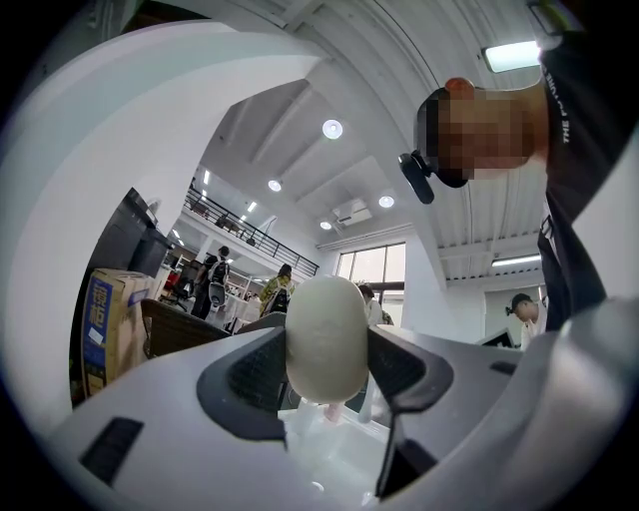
Is the distance from the camera to the spot at (263, 127) smaller than the distance from the camera to the spot at (327, 134)?
a) Yes
b) No
b
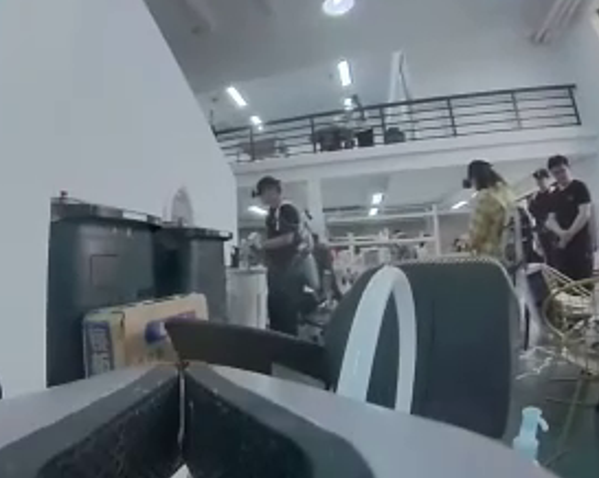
Is the distance from the camera to the spot at (174, 143) smaller than the distance from the camera to the spot at (301, 191)?
a) Yes
b) No
a
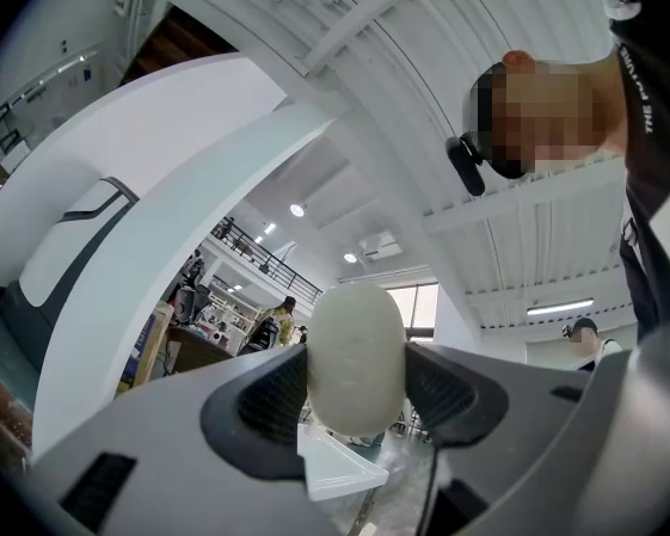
Is the distance from the camera to the spot at (323, 266) smaller than the distance from the camera to the spot at (283, 273)?
a) No
b) Yes
a
